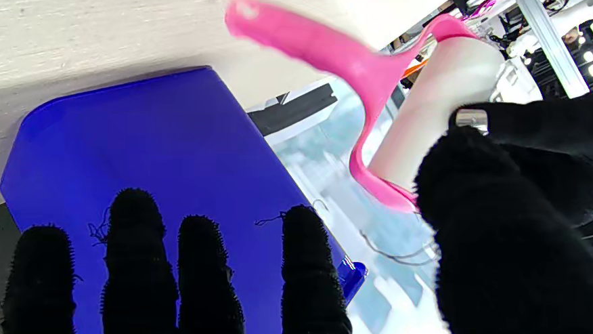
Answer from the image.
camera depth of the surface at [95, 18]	19 cm
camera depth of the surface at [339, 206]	83 cm
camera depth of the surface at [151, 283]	10 cm
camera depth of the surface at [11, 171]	27 cm
